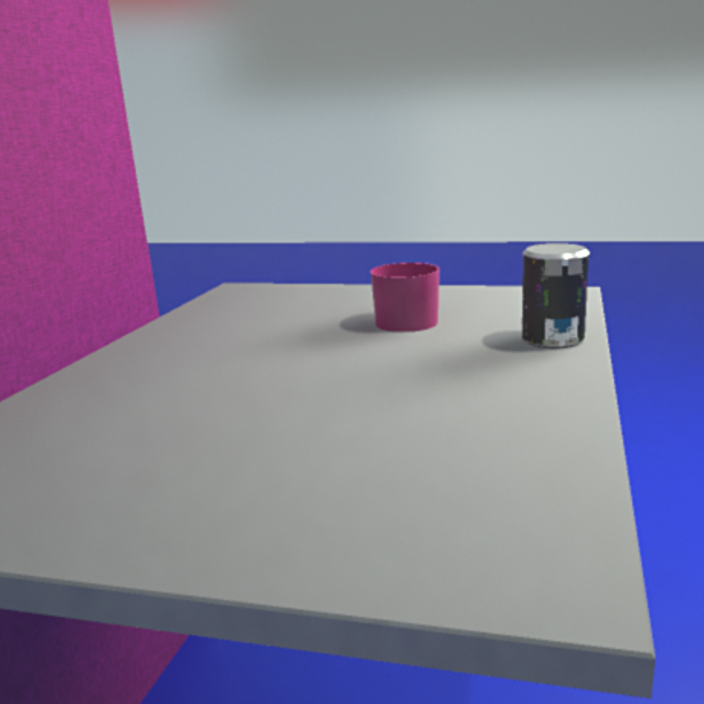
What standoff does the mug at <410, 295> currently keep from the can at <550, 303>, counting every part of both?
11.7 centimetres
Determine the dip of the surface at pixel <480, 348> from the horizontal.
0 deg
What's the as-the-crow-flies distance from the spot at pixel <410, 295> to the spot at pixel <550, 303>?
18.0 centimetres
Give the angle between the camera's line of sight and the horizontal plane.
19 deg
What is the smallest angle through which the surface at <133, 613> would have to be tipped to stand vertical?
0 deg
